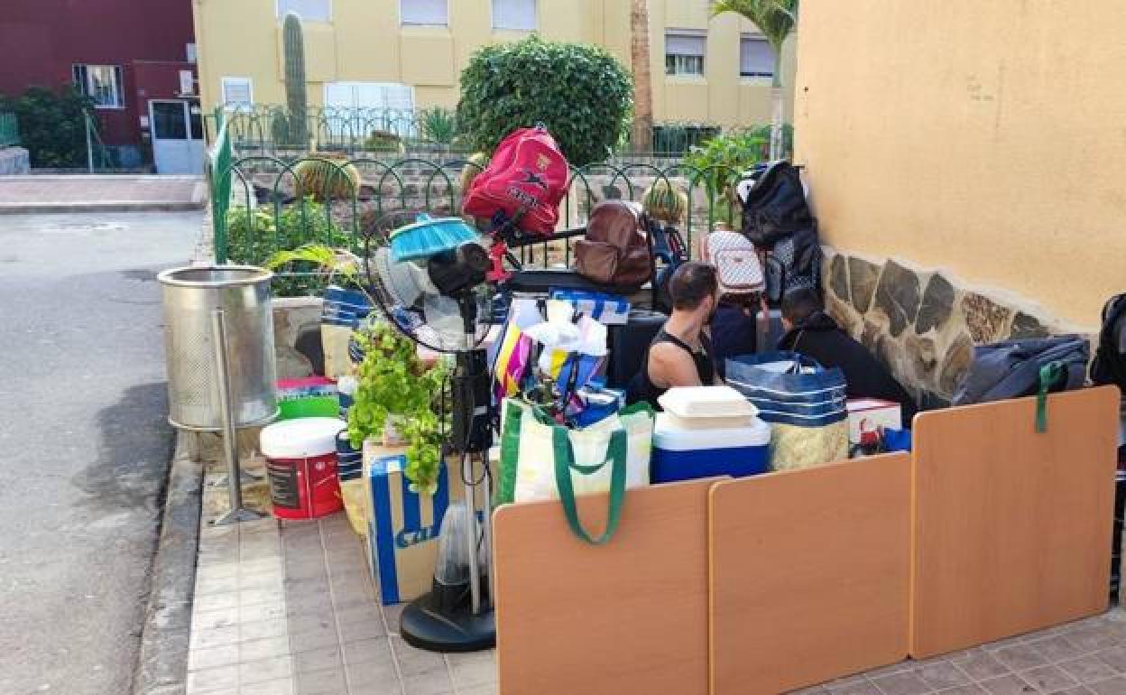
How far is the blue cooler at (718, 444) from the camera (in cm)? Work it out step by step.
Edge pixels: (652, 447), (771, 447)
Physical size ≈ 38.3 cm
Size in the image = 771 − 652 = 119 px
Focal length ≈ 980 px
Depth = focal length × physical size ÷ size in the image = 980 × 38.3 ÷ 119 = 315.4 cm
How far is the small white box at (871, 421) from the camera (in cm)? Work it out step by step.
Edge pixels: (847, 421), (902, 421)
Physical size ≈ 23.4 cm
Size in the image = 902 − 847 = 55 px
Depth = focal length × physical size ÷ size in the image = 980 × 23.4 ÷ 55 = 416.9 cm
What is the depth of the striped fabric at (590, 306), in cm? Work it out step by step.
Edge pixels: (549, 298), (630, 310)
Physical size ≈ 41.0 cm
Size in the image = √((630 − 549)² + (310 − 298)²) = 82 px
Depth = focal length × physical size ÷ size in the image = 980 × 41.0 ÷ 82 = 490.0 cm
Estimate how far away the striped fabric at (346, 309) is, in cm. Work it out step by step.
Edge pixels: (322, 307), (372, 307)
Physical size ≈ 27.0 cm
Size in the image = 372 − 322 = 50 px
Depth = focal length × physical size ÷ size in the image = 980 × 27.0 ÷ 50 = 529.2 cm
